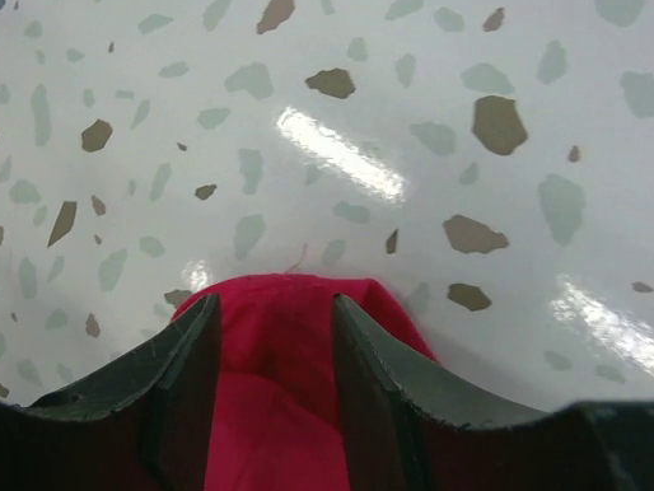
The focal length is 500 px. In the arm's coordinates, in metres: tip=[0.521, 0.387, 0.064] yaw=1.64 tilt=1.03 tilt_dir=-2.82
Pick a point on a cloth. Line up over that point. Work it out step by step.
Cloth: at (278, 490)
Where the gripper would land: (299, 306)
Error right in the image: about -0.009 m
Error up in the image: about -0.064 m
Image right, in the arm's axes = (cos(yaw), sin(yaw)) = (cos(1.64), sin(1.64)) = (-0.069, 0.998)
Image up, in the arm's axes = (-sin(yaw), cos(yaw)) = (-0.998, -0.069)
Move = error right * image right + error up * image up = -0.009 * (-0.069, 0.998) + (-0.064) * (-0.998, -0.069) = (0.064, -0.005) m
Goal = tip + move = (0.521, 0.387) + (0.064, -0.005) = (0.585, 0.382) m
Length of the move = sqrt(0.064^2 + (-0.005)^2) = 0.064 m
Already lined up (within 0.02 m)? 0.064 >= 0.02, so no
